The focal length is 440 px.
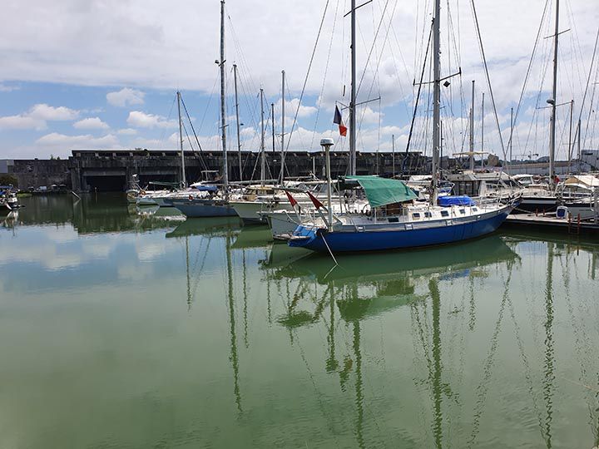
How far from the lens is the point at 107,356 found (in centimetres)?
973

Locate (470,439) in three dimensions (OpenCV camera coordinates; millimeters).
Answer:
(2532, 3185, 6543)

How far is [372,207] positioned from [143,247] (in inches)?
495

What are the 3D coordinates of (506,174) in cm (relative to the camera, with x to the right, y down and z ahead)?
(1584, -386, 3384)

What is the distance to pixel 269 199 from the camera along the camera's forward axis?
28875 millimetres

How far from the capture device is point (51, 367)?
9.28 m

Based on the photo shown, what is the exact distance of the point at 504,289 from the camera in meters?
14.5

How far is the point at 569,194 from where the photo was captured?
2919 cm

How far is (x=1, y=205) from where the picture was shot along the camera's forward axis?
44.2m

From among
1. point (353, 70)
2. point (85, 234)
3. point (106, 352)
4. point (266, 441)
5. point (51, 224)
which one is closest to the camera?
point (266, 441)

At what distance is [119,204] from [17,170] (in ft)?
122

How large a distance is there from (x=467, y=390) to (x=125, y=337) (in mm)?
7835

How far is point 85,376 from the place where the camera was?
28.9 feet

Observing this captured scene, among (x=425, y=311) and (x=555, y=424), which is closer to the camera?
(x=555, y=424)

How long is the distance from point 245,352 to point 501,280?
10158 millimetres

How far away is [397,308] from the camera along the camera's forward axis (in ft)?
42.6

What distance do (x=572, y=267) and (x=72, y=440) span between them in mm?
17624

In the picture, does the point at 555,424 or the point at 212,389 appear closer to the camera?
the point at 555,424

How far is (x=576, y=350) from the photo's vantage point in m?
9.48

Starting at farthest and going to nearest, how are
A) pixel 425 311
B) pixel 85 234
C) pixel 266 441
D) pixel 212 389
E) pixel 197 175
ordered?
pixel 197 175 → pixel 85 234 → pixel 425 311 → pixel 212 389 → pixel 266 441

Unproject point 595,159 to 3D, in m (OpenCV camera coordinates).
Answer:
(40.00, -8.83, 59.75)

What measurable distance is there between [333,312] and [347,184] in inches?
340
